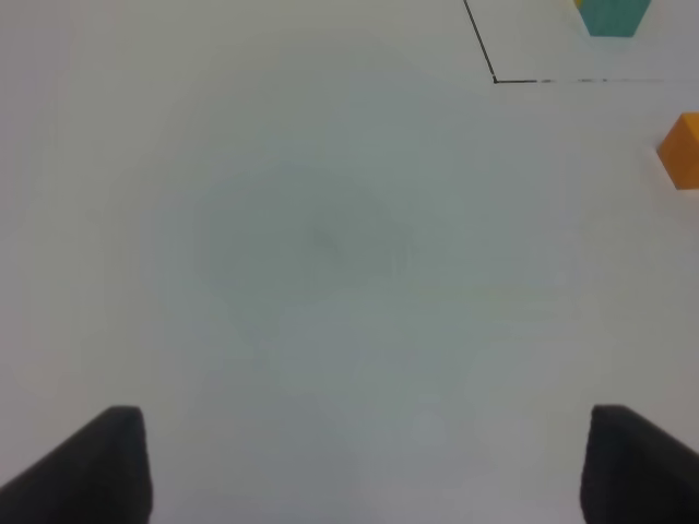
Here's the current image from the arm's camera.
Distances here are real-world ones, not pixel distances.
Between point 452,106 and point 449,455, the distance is 27.8 centimetres.
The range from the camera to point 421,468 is 35.2 centimetres.
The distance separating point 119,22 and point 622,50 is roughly 42.1 centimetres.
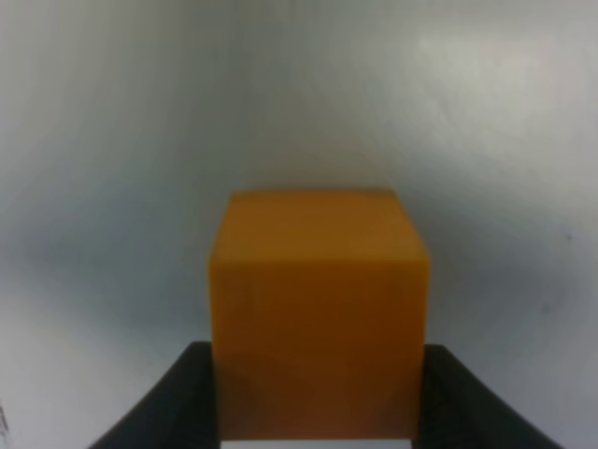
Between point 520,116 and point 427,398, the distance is 6.6 centimetres.
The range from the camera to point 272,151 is 13.7 centimetres.
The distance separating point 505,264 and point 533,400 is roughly 4.3 centimetres.
